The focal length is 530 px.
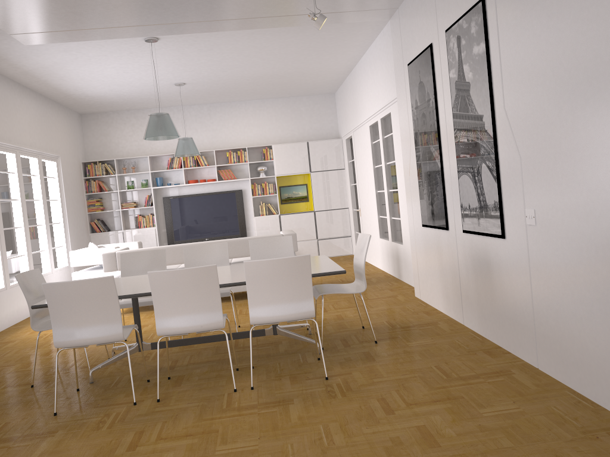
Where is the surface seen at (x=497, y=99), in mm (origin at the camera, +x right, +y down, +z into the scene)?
(1387, -856, 3814)

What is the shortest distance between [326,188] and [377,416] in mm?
8207

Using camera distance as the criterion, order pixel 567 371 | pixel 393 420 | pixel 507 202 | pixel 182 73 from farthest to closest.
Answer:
pixel 182 73, pixel 507 202, pixel 567 371, pixel 393 420

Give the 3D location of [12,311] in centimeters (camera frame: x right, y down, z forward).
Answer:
(-395, 127, 712)

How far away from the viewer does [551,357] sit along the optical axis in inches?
135

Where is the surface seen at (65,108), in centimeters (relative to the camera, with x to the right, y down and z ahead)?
(-457, -209, 1006)

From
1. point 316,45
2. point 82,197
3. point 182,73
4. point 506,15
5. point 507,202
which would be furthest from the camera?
point 82,197

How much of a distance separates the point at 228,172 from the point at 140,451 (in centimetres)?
836

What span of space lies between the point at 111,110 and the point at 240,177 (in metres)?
2.97

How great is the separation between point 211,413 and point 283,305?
0.87 meters

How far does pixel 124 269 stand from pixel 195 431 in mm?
2795

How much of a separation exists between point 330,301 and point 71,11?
4236 millimetres

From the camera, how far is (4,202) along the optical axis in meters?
7.33

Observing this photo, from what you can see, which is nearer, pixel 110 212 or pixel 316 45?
pixel 316 45

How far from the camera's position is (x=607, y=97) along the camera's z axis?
2.66m

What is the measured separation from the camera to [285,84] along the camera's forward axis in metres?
10.0

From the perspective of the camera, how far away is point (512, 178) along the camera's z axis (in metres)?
3.72

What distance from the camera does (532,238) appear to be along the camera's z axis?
3.52 metres

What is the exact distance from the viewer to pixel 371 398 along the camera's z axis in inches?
134

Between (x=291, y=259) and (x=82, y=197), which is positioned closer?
(x=291, y=259)

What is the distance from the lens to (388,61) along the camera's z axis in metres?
7.11

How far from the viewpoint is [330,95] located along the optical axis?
452 inches

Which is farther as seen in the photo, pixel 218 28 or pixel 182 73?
pixel 182 73
